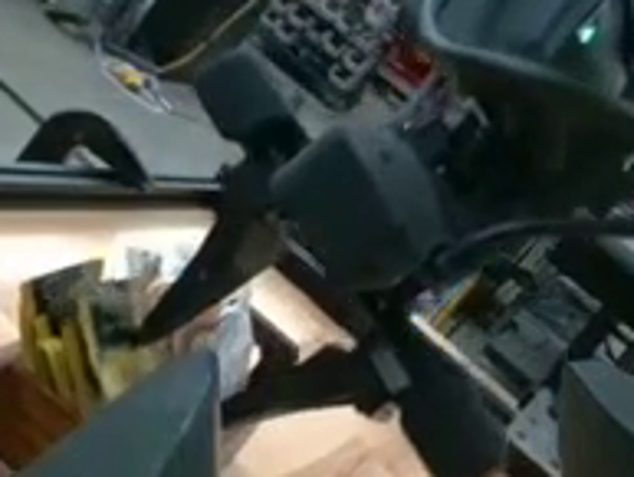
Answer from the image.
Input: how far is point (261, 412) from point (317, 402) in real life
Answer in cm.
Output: 2.6 cm
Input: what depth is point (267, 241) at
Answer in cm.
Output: 42.5 cm
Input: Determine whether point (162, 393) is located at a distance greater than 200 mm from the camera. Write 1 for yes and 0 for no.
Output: 0
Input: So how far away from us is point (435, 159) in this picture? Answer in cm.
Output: 38.7 cm
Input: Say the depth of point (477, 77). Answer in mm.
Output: 348 mm
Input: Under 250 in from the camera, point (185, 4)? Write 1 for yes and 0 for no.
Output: 1
